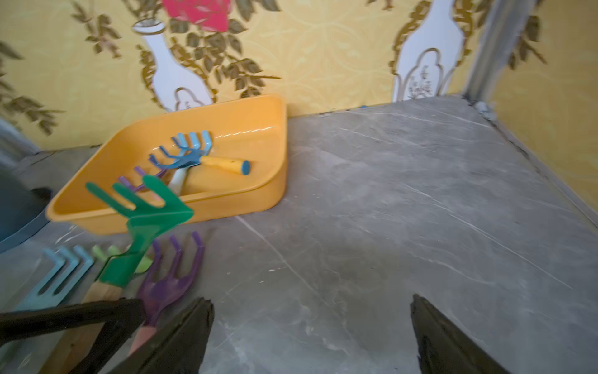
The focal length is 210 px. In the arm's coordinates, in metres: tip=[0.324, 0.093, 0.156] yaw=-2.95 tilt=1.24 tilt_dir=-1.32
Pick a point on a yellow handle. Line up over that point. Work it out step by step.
Yellow handle: at (237, 165)
Where the gripper would land: (329, 360)
Offset right in the image ≈ -0.141 m
Offset up in the image ≈ 0.257 m
Image right, in the arm's axes = (cos(yaw), sin(yaw)) = (cos(-2.95), sin(-2.95)) = (-0.982, -0.190)
Image up, in the arm's axes = (-sin(yaw), cos(yaw)) = (0.190, -0.982)
Move = offset right * image right + offset up * image up = -0.141 * (-0.982, -0.190) + 0.257 * (0.190, -0.982) = (0.187, -0.226) m
New position = tip + move = (0.324, 0.093) + (0.187, -0.226) = (0.511, -0.133) m
Length of the move = sqrt(0.187^2 + (-0.226)^2) = 0.293 m
Already lined up (within 0.02 m)? 0.293 >= 0.02, so no
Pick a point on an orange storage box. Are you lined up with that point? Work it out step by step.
Orange storage box: at (246, 125)
Where the gripper would land: (329, 360)
Offset right in the image ≈ -0.150 m
Offset up in the image ≈ 0.385 m
Image right, in the arm's axes = (cos(yaw), sin(yaw)) = (cos(-2.95), sin(-2.95)) = (-0.982, -0.190)
Image up, in the arm's axes = (-sin(yaw), cos(yaw)) = (0.190, -0.982)
Move = offset right * image right + offset up * image up = -0.150 * (-0.982, -0.190) + 0.385 * (0.190, -0.982) = (0.220, -0.350) m
New position = tip + move = (0.324, 0.093) + (0.220, -0.350) = (0.544, -0.257) m
Length of the move = sqrt(0.220^2 + (-0.350)^2) = 0.413 m
Lined up (within 0.02 m)? 0.413 >= 0.02, so no
